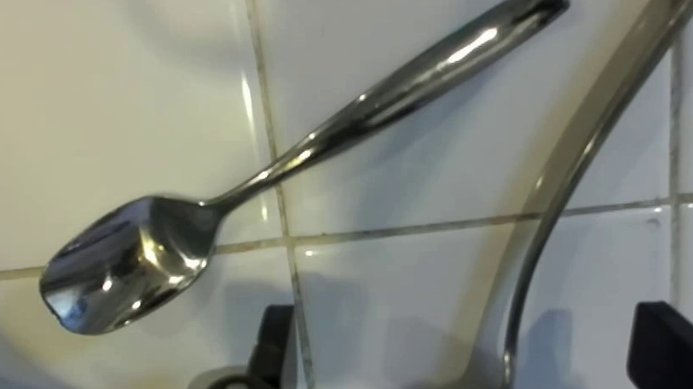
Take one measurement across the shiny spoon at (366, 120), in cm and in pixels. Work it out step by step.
Physical size ≈ 16.4 cm
Edges: (49, 310), (568, 0)
Size in pixels = √((568 - 49)² + (310 - 0)²) = 605 px
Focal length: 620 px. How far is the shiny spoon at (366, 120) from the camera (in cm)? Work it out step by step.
Distance = focal length × physical size / size in pixels = 620 × 16.4 / 605 = 16.8 cm
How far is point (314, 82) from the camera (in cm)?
17.6
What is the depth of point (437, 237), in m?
0.187
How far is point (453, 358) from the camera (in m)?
0.198
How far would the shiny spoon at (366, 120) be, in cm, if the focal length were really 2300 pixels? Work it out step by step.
Distance = focal length × physical size / size in pixels = 2300 × 16.4 / 605 = 62.3 cm
